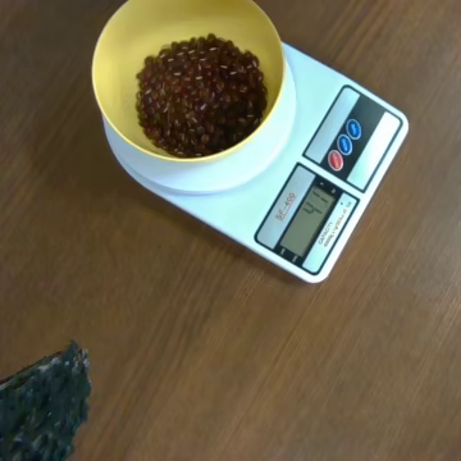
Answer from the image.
- Align with the bowl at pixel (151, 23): left or right?
= left
- Align with the display at pixel (310, 215): left or right?
= right
- With 54 centimeters more along my pointing direction, would I still be short of the bowl? Yes or no?
= no
- Determine the left-right offset of the scale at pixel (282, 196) from the fingertips. [centimeters] Count right as positive.
= -0.4
- Say whether I should move up or down, in my camera's view, to point at the bowl.
= up
- How far should I advance the hand so its fingertips are level with the display at pixel (310, 215) in centimeters?
= 21.6
